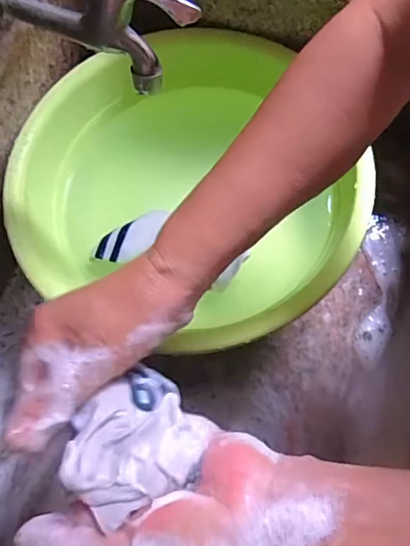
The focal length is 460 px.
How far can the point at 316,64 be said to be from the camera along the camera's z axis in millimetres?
262

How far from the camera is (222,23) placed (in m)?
0.47

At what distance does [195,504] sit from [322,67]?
24.9 centimetres

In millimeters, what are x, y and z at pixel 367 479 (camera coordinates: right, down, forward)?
(86, 105, 249)

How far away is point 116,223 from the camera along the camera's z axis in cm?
57.6

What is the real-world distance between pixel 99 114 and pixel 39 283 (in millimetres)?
203

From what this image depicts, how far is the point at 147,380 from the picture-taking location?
0.991ft

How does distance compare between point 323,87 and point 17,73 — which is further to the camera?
point 17,73

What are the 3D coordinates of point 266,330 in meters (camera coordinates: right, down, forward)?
(0.052, 0.046, 0.390)

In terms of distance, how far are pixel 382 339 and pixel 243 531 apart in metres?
0.32

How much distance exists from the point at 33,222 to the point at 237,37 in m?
0.29

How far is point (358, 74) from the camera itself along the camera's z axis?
252 millimetres

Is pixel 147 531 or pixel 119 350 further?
pixel 119 350

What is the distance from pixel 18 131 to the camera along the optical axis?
1.544 ft

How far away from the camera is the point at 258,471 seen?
0.833 feet

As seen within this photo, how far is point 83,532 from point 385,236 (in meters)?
0.42

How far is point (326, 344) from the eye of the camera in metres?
0.51

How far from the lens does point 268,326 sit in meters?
0.39

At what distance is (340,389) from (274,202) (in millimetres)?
284

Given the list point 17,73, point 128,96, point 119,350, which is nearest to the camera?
point 119,350

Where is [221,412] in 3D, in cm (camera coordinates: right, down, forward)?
(2.0, 13.8, 49.4)

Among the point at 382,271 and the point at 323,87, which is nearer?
the point at 323,87

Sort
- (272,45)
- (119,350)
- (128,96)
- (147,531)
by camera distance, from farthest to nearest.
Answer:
(128,96)
(272,45)
(119,350)
(147,531)
